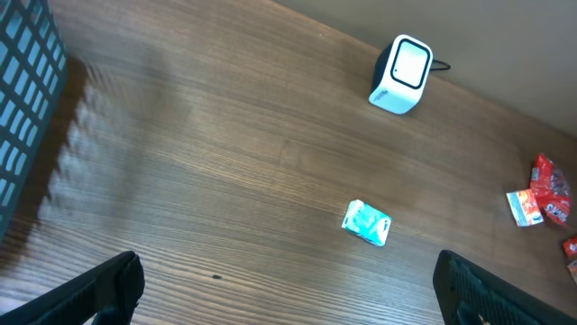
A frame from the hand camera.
the spot at [376, 13] camera range	57.2 cm.
the spot at [338, 162] camera range	53.0 cm.
the spot at [306, 292] camera range	45.2 cm.
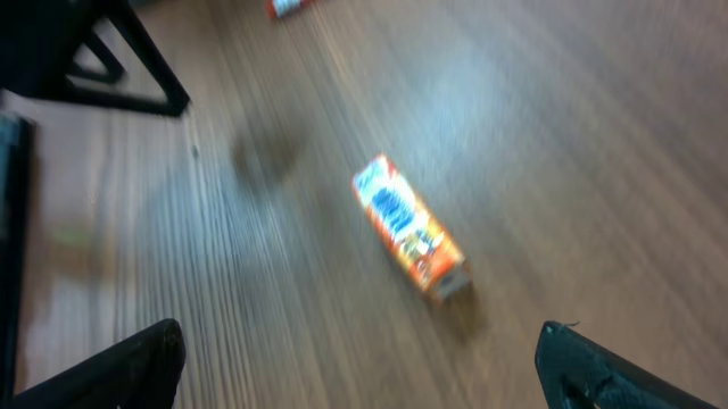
the spot at [104, 277] camera range	31.1 cm.
the spot at [586, 328] camera range	18.4 cm.
the spot at [352, 43] camera range	30.4 cm.
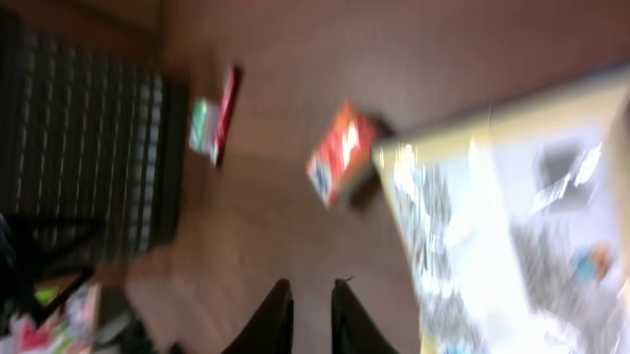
the spot at [462, 19] camera range	22.3 cm.
the spot at [284, 244] camera range	35.1 cm.
the spot at [113, 246] camera range	52.8 cm.
